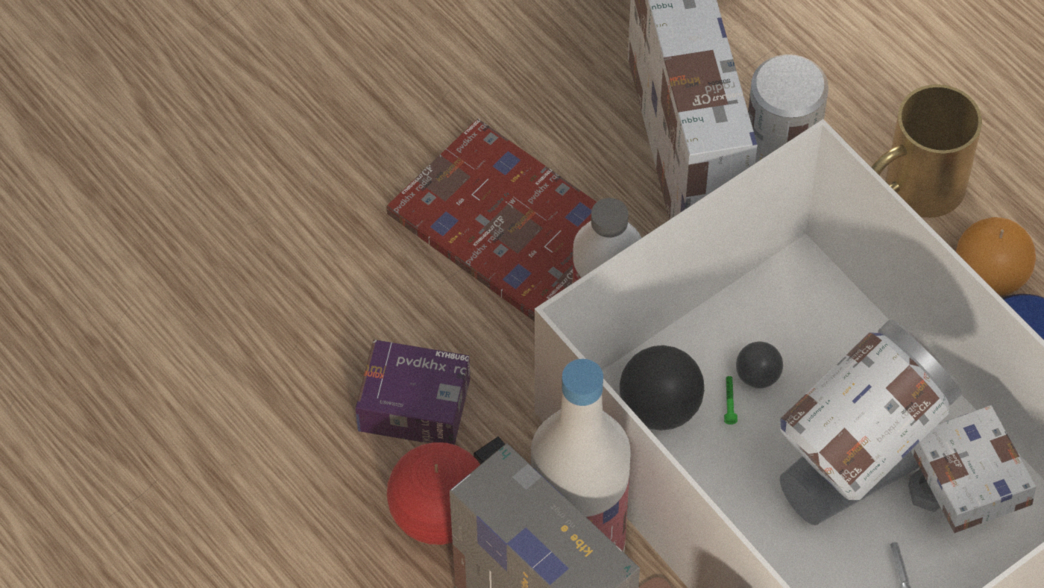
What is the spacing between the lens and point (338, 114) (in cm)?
250.1

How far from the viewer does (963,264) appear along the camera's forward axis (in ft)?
7.266

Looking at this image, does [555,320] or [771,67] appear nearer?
[555,320]

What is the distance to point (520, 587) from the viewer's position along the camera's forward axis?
6.891 feet

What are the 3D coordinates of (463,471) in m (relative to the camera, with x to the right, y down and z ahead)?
(-0.047, 0.143, 2.230)

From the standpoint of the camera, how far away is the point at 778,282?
2.403 m

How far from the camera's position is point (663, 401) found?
89.56 inches

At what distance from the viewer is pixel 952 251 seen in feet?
7.286

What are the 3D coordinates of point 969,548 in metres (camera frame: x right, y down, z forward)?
(0.367, 0.208, 2.269)

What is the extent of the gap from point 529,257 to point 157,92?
38.5cm

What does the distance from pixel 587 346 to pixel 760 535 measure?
211 mm

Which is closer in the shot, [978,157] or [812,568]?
[812,568]

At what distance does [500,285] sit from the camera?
2.391 metres

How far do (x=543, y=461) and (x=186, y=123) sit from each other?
58.6cm

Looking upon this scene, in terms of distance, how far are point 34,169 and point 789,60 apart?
0.676m

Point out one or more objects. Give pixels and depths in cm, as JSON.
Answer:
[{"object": "ball", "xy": [759, 365], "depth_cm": 231.7}]

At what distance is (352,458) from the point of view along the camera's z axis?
2.319m

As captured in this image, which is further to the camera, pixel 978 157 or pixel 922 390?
pixel 978 157
